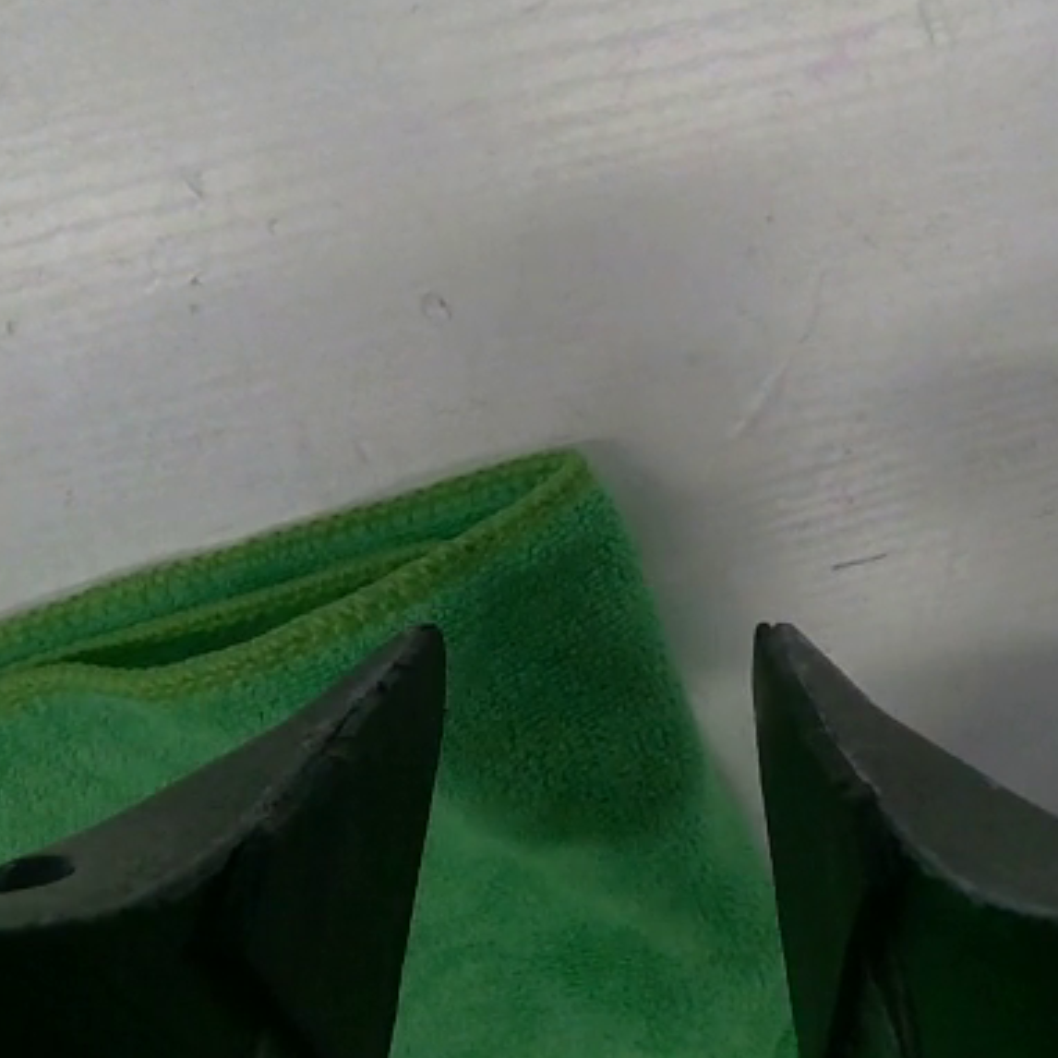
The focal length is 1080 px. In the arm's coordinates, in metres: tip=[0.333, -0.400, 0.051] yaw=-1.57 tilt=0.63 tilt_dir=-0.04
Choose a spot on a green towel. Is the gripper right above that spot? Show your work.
Green towel: at (596, 967)
Spot straight below the gripper: (603, 576)
Error right in the image ≈ -0.001 m
Error up in the image ≈ -0.073 m
Image right, in the arm's axes = (cos(yaw), sin(yaw)) = (cos(-1.57), sin(-1.57)) = (0.001, -1.000)
Image up, in the arm's axes = (-sin(yaw), cos(yaw)) = (1.000, 0.001)
Move = error right × image right + error up × image up = -0.001 × (0.001, -1.000) + (-0.073) × (1.000, 0.001) = (-0.073, 0.001) m
Goal = tip + move = (0.333, -0.400) + (-0.073, 0.001) = (0.260, -0.399) m
Distance to move = √((-0.073)² + 0.001²) = 0.073 m
Lined up (within 0.02 m)? 0.073 ≥ 0.02, so no
